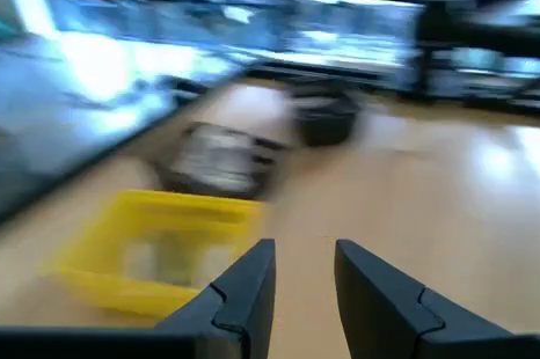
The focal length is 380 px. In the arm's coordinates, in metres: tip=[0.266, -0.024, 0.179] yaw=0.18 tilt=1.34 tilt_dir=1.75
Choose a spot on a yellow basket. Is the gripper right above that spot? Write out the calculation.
Yellow basket: at (135, 265)
Where the gripper would land: below the image
Error right in the image ~ -0.137 m
Error up in the image ~ 0.175 m
Image right, in the arm's axes = (cos(yaw), sin(yaw)) = (cos(0.18), sin(0.18)) = (0.984, 0.179)
Image up, in the arm's axes = (-sin(yaw), cos(yaw)) = (-0.179, 0.984)
Move = error right * image right + error up * image up = -0.137 * (0.984, 0.179) + 0.175 * (-0.179, 0.984) = (-0.166, 0.148) m
New position = tip + move = (0.266, -0.024) + (-0.166, 0.148) = (0.100, 0.124) m
Length of the move = sqrt((-0.166)**2 + 0.148**2) = 0.222 m
Lined up (within 0.02 m)? 0.222 >= 0.02, so no
